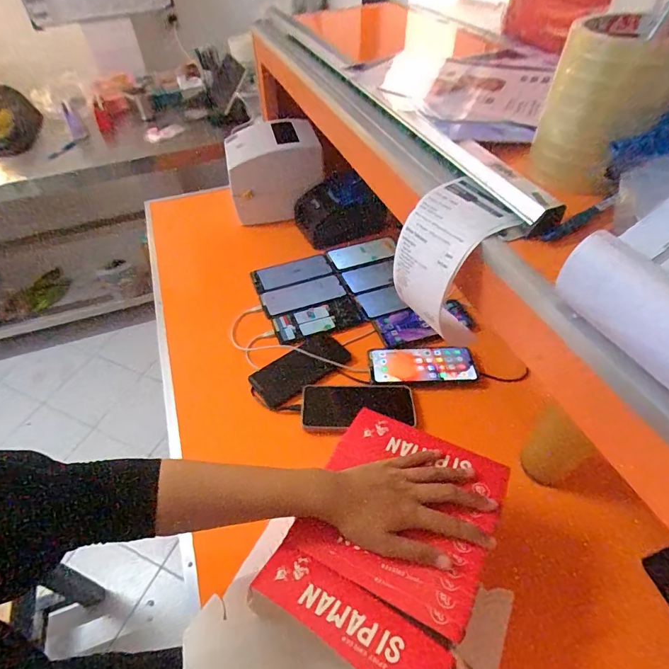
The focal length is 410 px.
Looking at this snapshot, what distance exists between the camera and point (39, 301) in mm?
1826

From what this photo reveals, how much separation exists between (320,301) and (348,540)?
0.499 metres

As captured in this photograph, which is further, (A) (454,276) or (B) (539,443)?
(B) (539,443)

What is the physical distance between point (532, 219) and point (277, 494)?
33.1 cm

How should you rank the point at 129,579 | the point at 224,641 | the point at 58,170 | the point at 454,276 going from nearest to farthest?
the point at 454,276 → the point at 224,641 → the point at 129,579 → the point at 58,170

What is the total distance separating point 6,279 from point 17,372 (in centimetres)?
45.9

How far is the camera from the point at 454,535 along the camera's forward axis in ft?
1.274

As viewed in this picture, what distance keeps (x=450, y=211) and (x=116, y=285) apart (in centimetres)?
188.1

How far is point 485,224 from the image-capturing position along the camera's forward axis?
1.155 ft

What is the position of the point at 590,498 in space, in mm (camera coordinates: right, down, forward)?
(320, 207, 515)

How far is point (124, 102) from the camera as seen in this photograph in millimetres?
1655

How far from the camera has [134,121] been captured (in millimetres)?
1690

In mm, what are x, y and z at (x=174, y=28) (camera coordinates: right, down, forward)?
(-713, -1351, 1876)

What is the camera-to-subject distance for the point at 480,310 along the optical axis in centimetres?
37.4

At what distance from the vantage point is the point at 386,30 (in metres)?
1.094

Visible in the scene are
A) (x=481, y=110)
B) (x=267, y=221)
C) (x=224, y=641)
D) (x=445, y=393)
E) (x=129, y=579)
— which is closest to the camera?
(x=224, y=641)

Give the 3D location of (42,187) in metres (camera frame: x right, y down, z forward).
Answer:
(-1.049, -0.522, 1.456)

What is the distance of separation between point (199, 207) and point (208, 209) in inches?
1.17

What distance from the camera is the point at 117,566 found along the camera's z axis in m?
1.205

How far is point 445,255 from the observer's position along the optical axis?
363 mm

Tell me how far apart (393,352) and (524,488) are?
27.4cm

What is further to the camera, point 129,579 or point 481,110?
point 129,579

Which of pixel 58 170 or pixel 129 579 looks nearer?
pixel 129 579
